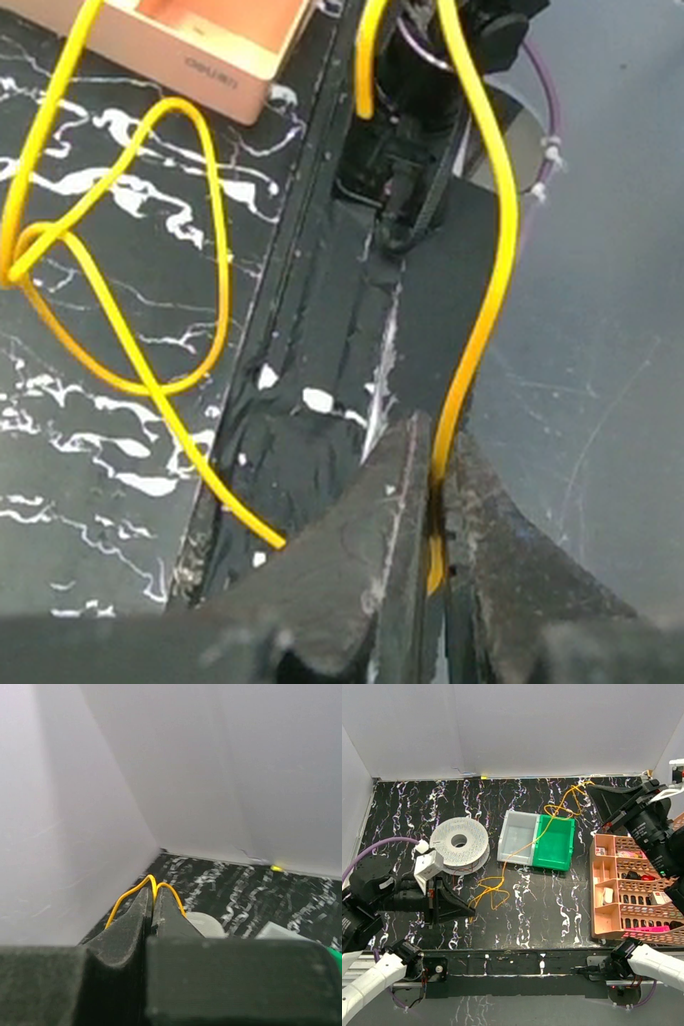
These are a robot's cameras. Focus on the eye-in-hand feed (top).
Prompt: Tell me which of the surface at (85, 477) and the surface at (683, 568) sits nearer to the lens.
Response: The surface at (85, 477).

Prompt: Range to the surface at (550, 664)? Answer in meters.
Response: Approx. 0.034m.

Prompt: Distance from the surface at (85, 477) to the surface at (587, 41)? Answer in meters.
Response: Approx. 0.498m.

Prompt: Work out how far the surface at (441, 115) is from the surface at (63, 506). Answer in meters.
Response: Approx. 0.322m.

